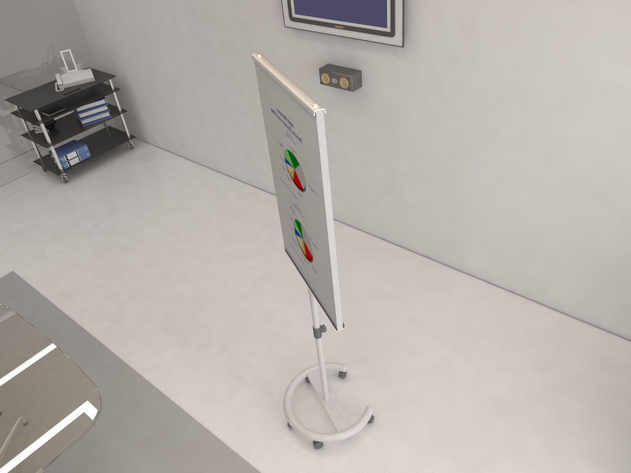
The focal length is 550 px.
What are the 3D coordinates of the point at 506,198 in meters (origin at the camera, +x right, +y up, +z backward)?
(1.25, 0.25, -3.56)

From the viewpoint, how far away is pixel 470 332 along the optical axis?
370cm

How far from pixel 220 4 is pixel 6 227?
297 cm

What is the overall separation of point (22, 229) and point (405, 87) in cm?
384

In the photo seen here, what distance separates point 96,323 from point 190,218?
4.51 feet

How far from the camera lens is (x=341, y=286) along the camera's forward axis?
13.7ft

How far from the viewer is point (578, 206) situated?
3.26 metres

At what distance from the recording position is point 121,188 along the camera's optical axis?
18.5 feet

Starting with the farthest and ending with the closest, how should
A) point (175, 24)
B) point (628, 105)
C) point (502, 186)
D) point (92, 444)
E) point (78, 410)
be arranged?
point (175, 24)
point (502, 186)
point (92, 444)
point (628, 105)
point (78, 410)

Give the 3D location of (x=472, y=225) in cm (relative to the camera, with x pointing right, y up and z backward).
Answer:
(111, 8, -387)

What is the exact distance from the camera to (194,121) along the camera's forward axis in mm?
5513

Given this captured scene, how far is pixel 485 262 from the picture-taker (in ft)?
13.0

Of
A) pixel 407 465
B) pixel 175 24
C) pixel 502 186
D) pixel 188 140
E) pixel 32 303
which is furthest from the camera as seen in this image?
pixel 188 140

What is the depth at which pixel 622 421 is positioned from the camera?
3.08m

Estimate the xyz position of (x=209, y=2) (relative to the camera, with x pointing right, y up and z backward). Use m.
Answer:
(-0.86, 1.90, -4.44)

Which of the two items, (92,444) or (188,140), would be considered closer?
(92,444)

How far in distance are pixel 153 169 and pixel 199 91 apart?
1.16m

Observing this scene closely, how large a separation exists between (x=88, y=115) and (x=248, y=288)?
9.92 feet

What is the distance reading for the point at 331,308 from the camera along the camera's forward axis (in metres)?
2.41

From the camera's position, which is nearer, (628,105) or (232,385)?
(628,105)

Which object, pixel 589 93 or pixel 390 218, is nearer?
pixel 589 93

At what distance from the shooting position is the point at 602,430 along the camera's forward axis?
3047 millimetres

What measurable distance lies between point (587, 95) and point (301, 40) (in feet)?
6.66
